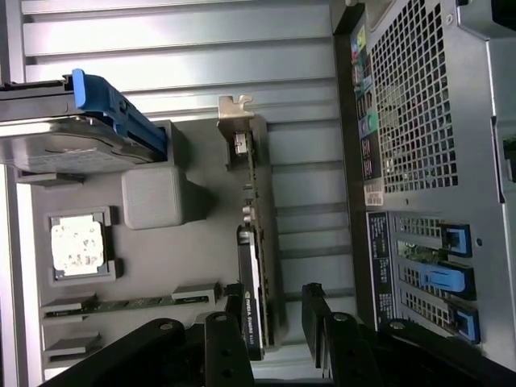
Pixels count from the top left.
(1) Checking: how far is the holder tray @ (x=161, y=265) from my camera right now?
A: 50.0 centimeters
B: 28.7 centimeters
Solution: B
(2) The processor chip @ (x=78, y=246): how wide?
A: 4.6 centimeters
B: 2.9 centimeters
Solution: A
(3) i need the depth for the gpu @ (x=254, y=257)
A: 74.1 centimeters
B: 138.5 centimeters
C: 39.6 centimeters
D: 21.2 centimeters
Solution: D
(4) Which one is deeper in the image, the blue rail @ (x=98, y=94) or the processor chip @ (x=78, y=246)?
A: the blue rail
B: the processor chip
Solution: B
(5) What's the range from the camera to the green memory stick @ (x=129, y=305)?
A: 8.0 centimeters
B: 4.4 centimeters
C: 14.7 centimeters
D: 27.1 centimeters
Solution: D
